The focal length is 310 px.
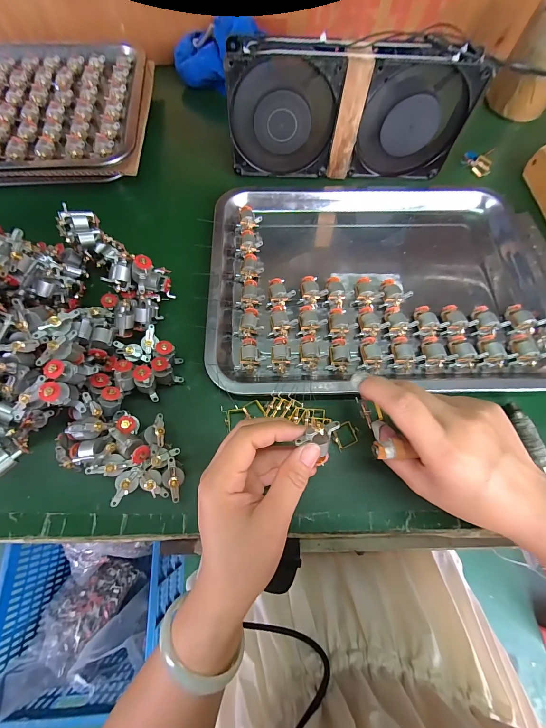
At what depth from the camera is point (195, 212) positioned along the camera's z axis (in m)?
0.410

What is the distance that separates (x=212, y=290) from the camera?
1.033 feet

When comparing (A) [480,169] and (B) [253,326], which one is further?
(A) [480,169]

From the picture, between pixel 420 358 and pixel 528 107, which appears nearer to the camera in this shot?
pixel 420 358

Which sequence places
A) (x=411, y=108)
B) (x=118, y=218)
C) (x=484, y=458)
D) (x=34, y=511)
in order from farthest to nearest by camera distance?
(x=118, y=218), (x=411, y=108), (x=34, y=511), (x=484, y=458)

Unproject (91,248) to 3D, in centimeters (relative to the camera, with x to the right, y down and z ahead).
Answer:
(-18.7, -11.9, 31.8)

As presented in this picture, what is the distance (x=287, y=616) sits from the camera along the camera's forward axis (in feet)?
1.175

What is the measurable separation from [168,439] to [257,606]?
0.268m

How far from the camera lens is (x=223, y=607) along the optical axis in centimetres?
18.2

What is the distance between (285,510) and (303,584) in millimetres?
273

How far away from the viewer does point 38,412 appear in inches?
9.99

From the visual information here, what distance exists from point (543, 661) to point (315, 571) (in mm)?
951

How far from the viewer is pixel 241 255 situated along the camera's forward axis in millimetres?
345

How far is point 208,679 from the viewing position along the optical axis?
0.629 ft

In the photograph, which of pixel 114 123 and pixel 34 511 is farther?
pixel 114 123

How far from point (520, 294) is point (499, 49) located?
0.492 meters

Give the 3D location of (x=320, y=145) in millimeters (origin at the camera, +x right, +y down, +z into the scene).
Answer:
(57, -262, 369)

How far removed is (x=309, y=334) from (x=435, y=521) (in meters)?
0.191

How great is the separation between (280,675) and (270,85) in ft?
1.980

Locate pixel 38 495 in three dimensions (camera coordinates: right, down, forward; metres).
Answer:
(-0.195, 0.110, 0.256)

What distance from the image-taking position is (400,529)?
0.249m

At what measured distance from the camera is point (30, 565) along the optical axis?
2.415ft

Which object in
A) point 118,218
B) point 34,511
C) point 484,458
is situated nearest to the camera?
point 484,458
